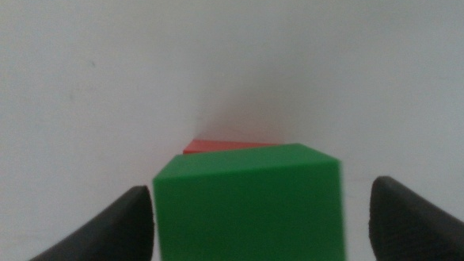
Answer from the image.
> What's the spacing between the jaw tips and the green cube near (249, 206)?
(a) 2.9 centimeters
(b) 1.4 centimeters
b
